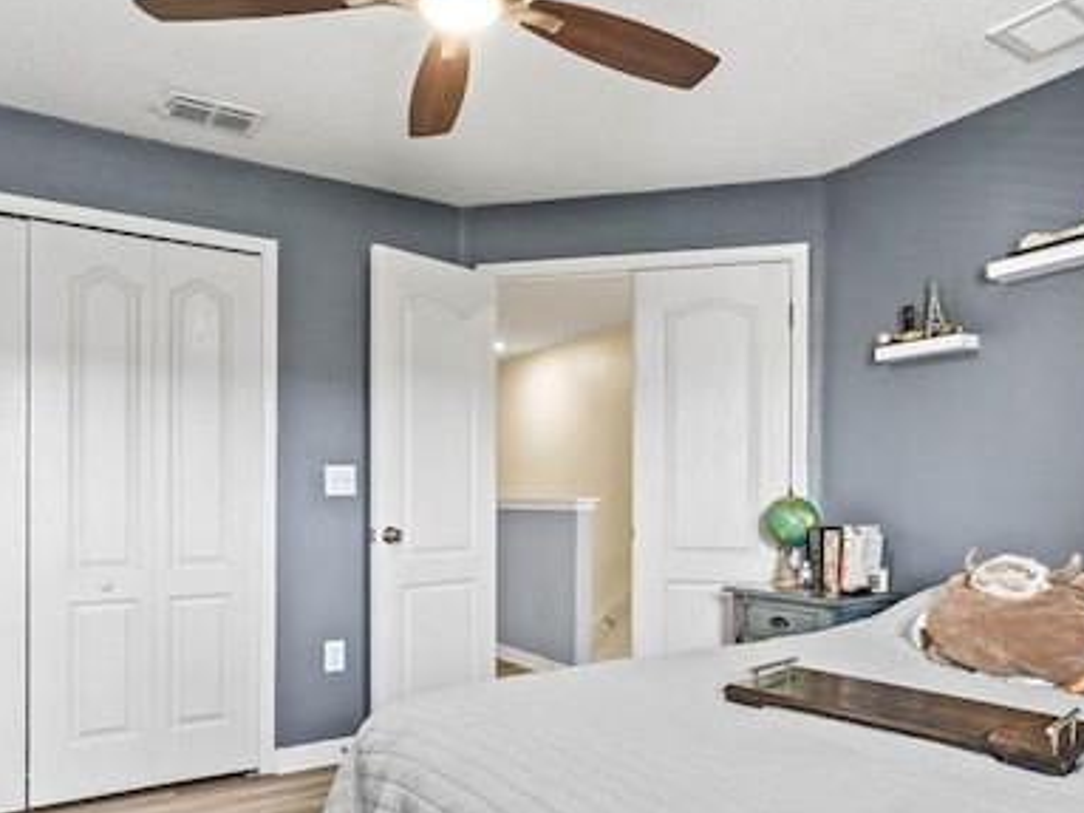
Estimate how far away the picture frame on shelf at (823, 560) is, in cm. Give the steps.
Opposite edges: (825, 525), (823, 595)
Actual size ≈ 26.1 cm
Size in pixels = √((825 − 823)² + (595 − 525)²) = 70 px
Focal length ≈ 850 px
Depth = focal length × actual size ÷ size in pixels = 850 × 26.1 ÷ 70 = 316.9 cm
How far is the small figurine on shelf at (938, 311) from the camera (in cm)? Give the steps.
Opposite edges: (928, 279), (956, 333)
Actual size ≈ 21.5 cm
Size in pixels = √((956 − 928)² + (333 − 279)²) = 61 px
Depth = focal length × actual size ÷ size in pixels = 850 × 21.5 ÷ 61 = 299.6 cm
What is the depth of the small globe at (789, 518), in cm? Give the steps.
Opposite edges: (759, 522), (820, 522)
Actual size ≈ 23.4 cm
Size in pixels = 820 − 759 = 61 px
Depth = focal length × actual size ÷ size in pixels = 850 × 23.4 ÷ 61 = 326.1 cm
